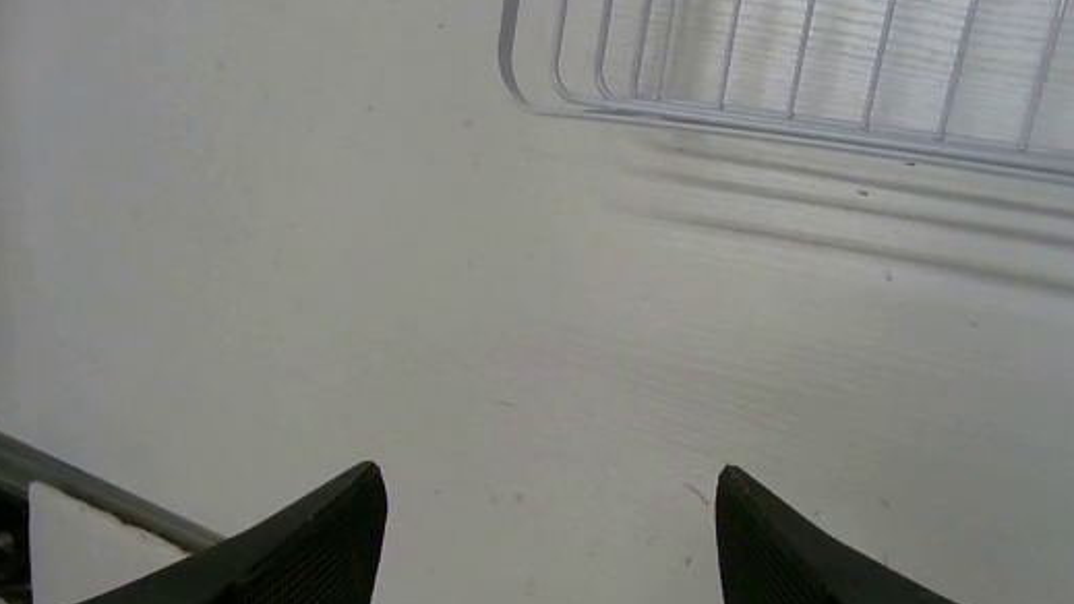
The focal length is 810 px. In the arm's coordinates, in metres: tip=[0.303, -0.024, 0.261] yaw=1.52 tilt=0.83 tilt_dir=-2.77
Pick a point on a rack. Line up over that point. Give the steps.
Rack: at (1041, 29)
Going straight down, the gripper lands at: (796, 354)
Error right in the picture: about 0.091 m
Error up in the picture: about 0.134 m
Picture right, in the arm's axes = (cos(yaw), sin(yaw)) = (cos(1.52), sin(1.52)) = (0.051, 0.999)
Picture up, in the arm's axes = (-sin(yaw), cos(yaw)) = (-0.999, 0.051)
Move = error right * picture right + error up * picture up = 0.091 * (0.051, 0.999) + 0.134 * (-0.999, 0.051) = (-0.129, 0.098) m
New position = tip + move = (0.303, -0.024) + (-0.129, 0.098) = (0.174, 0.074) m
Length of the move = sqrt((-0.129)^2 + 0.098^2) = 0.162 m
Lined up already (within 0.02 m)? 0.162 >= 0.02, so no
